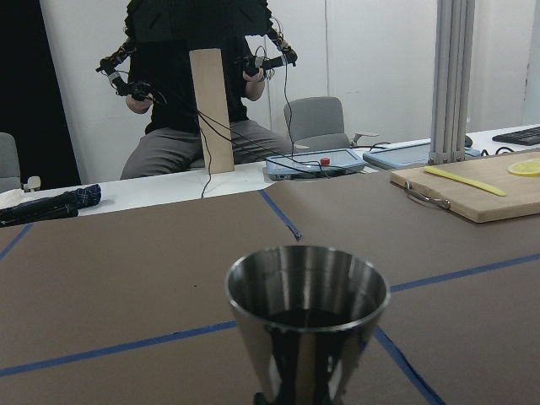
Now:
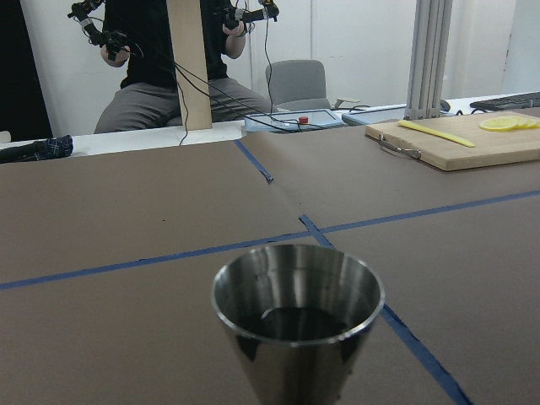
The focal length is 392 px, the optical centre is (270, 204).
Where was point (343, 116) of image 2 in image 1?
[364, 155]
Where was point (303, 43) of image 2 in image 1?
[320, 80]
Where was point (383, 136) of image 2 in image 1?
[409, 184]
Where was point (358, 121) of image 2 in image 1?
[380, 161]
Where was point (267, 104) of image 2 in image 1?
[287, 144]
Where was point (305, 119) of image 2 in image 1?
[327, 160]
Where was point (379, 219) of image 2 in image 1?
[414, 283]
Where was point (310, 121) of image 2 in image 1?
[331, 162]
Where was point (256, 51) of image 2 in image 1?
[275, 92]
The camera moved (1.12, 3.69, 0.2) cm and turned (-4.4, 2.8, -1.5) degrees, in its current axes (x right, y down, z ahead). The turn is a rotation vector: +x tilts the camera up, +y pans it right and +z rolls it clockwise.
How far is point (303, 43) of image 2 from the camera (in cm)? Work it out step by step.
Same point in image 1: (320, 80)
Lens distortion: small
Corrected for the turn = (320, 80) rotated by (4.4, -2.8, 1.5) degrees = (305, 48)
Shift in y = 48 - 43 = 5 px, too small to triangulate
Depth by eye ~ 260.7 cm
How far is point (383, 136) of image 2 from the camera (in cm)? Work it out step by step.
Same point in image 1: (409, 184)
Lens distortion: small
Corrected for the turn = (409, 184) rotated by (4.4, -2.8, 1.5) degrees = (389, 158)
Shift in y = 158 - 136 = 22 px
Pixels from centre = 158 - 204 = -46 px
Depth = (focal length * move down - pixels from centre * move ahead) / shift = (392 * 3.69 - (-46) * 0.2) / 22 = (1446.48 - (-9.2)) / 22 = 1455.68 / 22 = 66.2 cm
